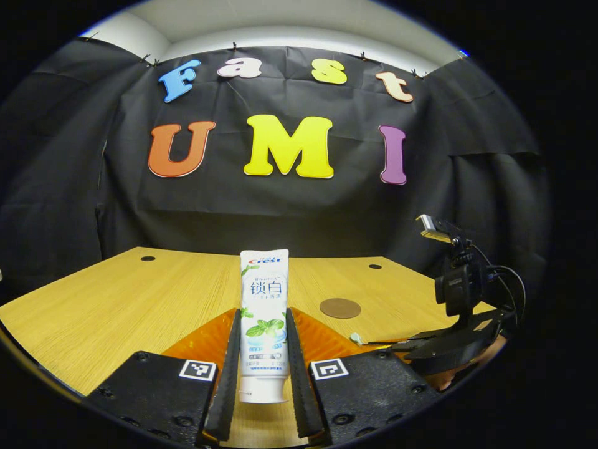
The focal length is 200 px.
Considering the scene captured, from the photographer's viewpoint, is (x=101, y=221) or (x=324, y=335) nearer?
(x=324, y=335)

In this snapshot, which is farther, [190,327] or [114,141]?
[114,141]

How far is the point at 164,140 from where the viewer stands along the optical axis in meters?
0.615

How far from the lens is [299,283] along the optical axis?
0.510 m

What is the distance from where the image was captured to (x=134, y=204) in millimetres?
597

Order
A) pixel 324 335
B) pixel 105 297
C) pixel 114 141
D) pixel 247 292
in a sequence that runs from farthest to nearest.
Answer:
pixel 114 141 → pixel 105 297 → pixel 247 292 → pixel 324 335

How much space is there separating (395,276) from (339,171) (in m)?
0.479

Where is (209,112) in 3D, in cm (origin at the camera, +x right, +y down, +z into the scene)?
(-34.7, -54.0, 64.8)

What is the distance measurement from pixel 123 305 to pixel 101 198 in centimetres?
64.1

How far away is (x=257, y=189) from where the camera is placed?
2.291ft

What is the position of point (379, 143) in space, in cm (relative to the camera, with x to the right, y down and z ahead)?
(36.8, -39.8, 76.0)

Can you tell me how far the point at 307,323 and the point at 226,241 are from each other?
0.649 meters

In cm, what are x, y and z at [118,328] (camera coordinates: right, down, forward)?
(-28.4, 19.8, 17.8)

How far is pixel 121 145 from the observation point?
1.729ft

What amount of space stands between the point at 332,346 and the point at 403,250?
0.863 meters

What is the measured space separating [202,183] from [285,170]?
31.6 centimetres

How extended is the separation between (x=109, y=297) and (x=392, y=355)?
1.597 ft

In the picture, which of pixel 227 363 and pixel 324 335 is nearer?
pixel 227 363

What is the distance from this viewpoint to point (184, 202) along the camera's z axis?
65.0 cm

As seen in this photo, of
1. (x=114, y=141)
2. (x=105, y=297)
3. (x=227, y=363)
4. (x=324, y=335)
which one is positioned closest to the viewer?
(x=227, y=363)

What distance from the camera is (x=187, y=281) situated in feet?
1.396

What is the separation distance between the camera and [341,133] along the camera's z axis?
740mm

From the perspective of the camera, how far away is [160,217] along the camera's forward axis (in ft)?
2.091
